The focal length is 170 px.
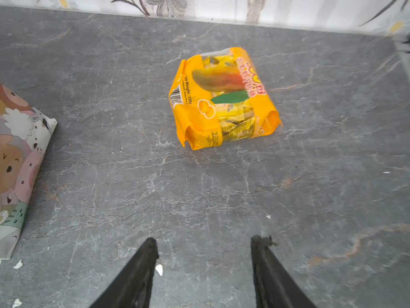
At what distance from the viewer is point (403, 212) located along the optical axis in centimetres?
25.6

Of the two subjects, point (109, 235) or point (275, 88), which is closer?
point (109, 235)

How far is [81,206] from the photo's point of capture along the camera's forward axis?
0.259m

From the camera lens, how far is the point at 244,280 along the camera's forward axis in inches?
8.97

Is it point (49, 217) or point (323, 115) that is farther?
point (323, 115)

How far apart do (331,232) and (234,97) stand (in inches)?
8.67

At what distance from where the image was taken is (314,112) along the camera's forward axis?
0.315m

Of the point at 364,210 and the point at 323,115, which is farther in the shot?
the point at 323,115

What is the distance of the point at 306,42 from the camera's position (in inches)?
14.88

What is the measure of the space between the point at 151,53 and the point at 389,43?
0.521 m

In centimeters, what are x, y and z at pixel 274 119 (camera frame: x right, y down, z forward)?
(10.2, -4.8, 25.6)

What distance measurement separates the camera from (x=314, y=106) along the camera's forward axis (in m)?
0.319

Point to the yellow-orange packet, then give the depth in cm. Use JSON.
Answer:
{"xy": [223, 98], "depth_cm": 25.6}

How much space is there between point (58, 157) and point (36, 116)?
67 millimetres

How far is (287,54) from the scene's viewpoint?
0.366 meters

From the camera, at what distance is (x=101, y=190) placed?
0.267 metres

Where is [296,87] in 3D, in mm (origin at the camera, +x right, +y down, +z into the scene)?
(176, -121, 335)

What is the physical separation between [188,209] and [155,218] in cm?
4.9
